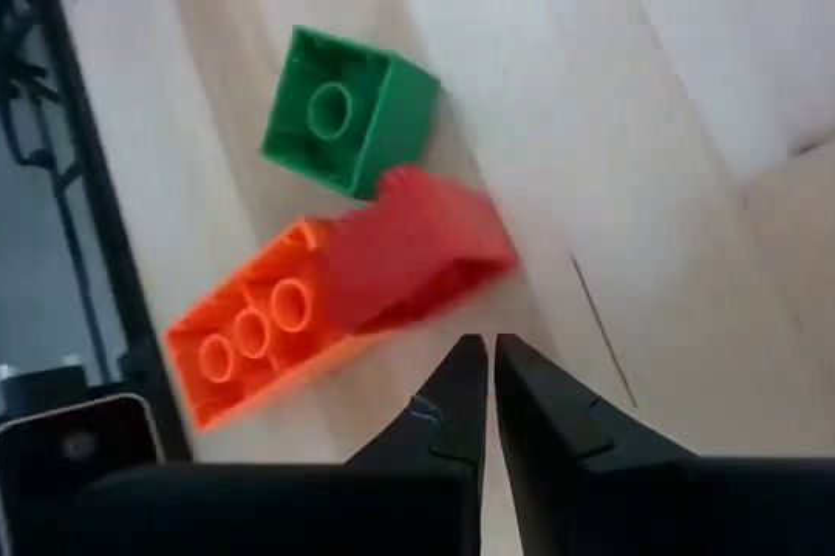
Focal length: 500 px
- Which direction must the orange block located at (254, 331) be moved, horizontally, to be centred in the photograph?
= right
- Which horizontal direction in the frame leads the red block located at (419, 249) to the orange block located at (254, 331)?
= left
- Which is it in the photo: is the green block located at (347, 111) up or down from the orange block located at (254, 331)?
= up
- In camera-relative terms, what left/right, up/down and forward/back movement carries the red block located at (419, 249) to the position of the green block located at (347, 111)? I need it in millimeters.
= left: 19; up: 35; forward: 19
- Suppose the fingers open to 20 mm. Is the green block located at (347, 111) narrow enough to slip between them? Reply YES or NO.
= NO
